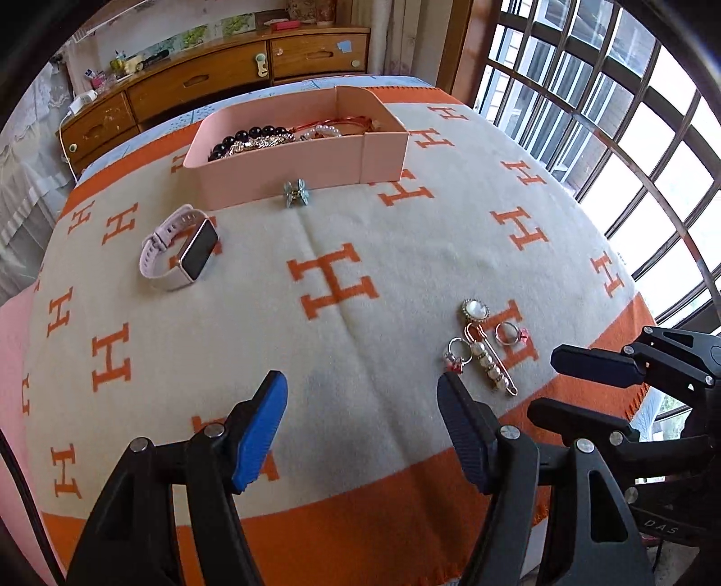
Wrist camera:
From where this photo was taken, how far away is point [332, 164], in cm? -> It's about 19.5 centimeters away.
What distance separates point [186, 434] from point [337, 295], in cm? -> I get 12.4 centimeters.
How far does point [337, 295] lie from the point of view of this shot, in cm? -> The depth is 16.8 centimeters.
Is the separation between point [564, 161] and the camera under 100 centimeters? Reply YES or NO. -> NO
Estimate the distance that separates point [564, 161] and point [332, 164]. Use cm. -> That's roughly 190.8 centimeters.
